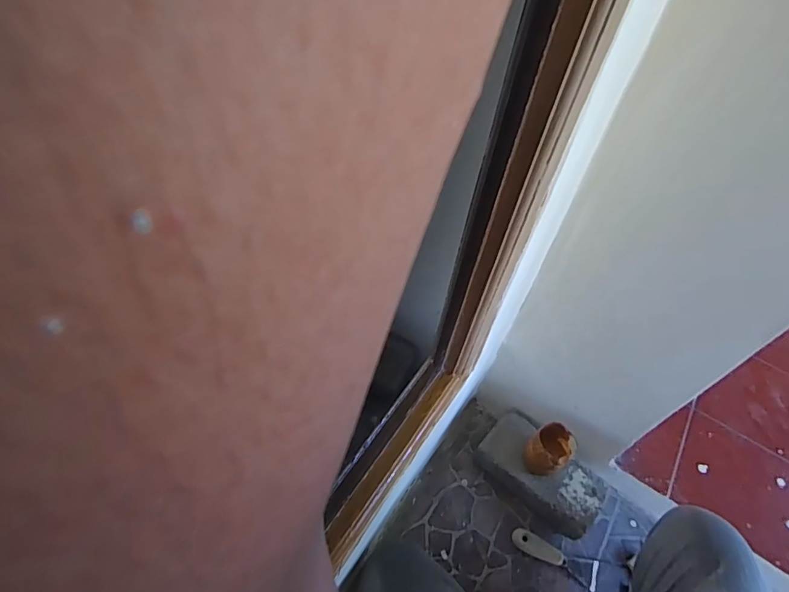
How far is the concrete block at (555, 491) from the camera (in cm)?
80.4
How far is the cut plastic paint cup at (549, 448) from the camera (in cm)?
76.2
